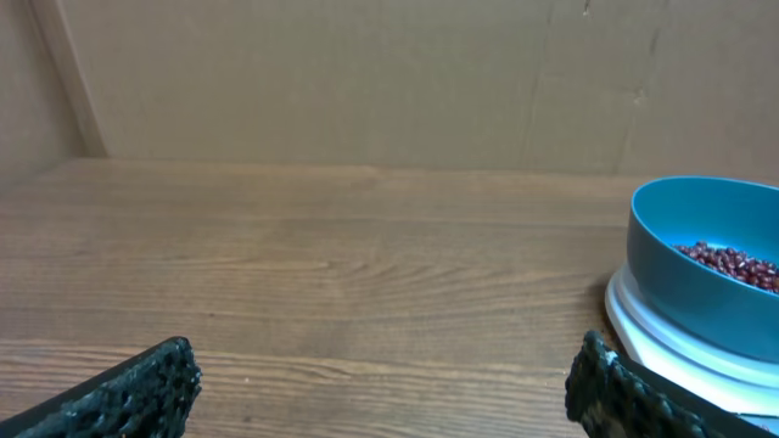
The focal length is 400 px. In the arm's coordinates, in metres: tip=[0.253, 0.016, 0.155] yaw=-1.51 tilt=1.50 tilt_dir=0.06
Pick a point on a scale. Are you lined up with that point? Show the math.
Scale: pixel (726, 377)
Where the gripper would land if lowered straight down: below the image
Error right in the image ≈ 0.224 m
Error up in the image ≈ 0.106 m
Image right, in the arm's axes = (cos(yaw), sin(yaw)) = (cos(-1.51), sin(-1.51)) = (0.061, -0.998)
Image up, in the arm's axes = (-sin(yaw), cos(yaw)) = (0.998, 0.061)
Move = error right * image right + error up * image up = 0.224 * (0.061, -0.998) + 0.106 * (0.998, 0.061) = (0.119, -0.217) m
Goal = tip + move = (0.253, 0.016) + (0.119, -0.217) = (0.372, -0.201) m
Distance to move = sqrt(0.119^2 + (-0.217)^2) = 0.247 m
Lined up (within 0.02 m)? 0.247 >= 0.02, so no
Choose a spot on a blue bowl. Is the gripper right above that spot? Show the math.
Blue bowl: pixel (688, 208)
Where the gripper would land if lowered straight down: below the image
Error right in the image ≈ 0.267 m
Error up in the image ≈ 0.242 m
Image right, in the arm's axes = (cos(yaw), sin(yaw)) = (cos(-1.51), sin(-1.51)) = (0.061, -0.998)
Image up, in the arm's axes = (-sin(yaw), cos(yaw)) = (0.998, 0.061)
Move = error right * image right + error up * image up = 0.267 * (0.061, -0.998) + 0.242 * (0.998, 0.061) = (0.258, -0.252) m
Goal = tip + move = (0.253, 0.016) + (0.258, -0.252) = (0.511, -0.236) m
Distance to move = sqrt(0.258^2 + (-0.252)^2) = 0.361 m
Lined up (within 0.02 m)? 0.361 >= 0.02, so no
